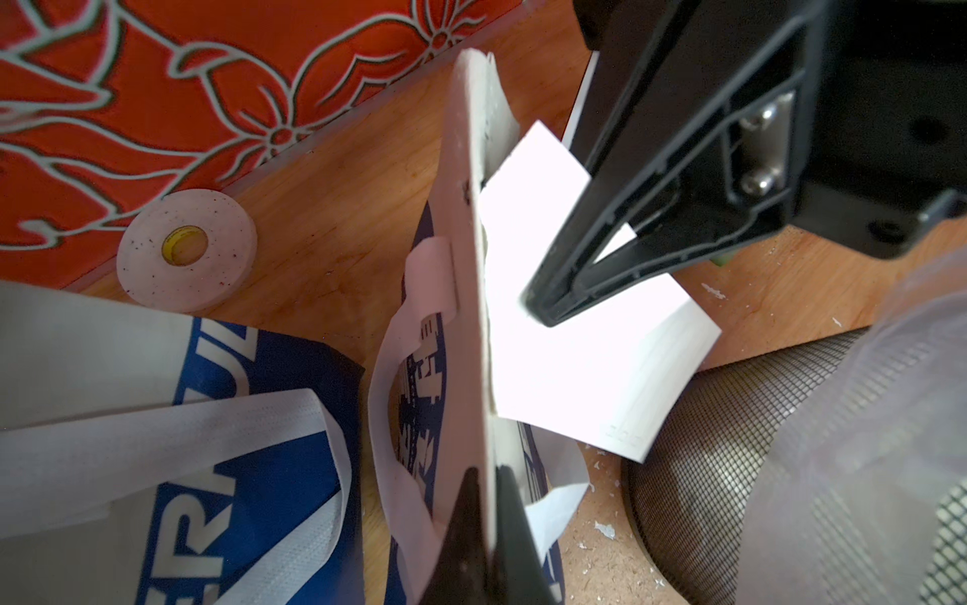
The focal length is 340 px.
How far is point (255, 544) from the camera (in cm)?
15.4
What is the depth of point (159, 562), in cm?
12.2
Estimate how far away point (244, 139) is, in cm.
36.3
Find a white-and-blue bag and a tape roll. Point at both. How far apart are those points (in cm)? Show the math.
White-and-blue bag: at (179, 435), depth ≈ 12.8 cm
Tape roll: at (176, 274), depth ≈ 32.5 cm
Offset in the image plane ≈ 19.6 cm
Depth offset = 32.5 - 12.8 = 19.7 cm
Total distance = √(offset in the image plane² + depth offset²) = √(19.6² + 19.7²) = 27.8 cm
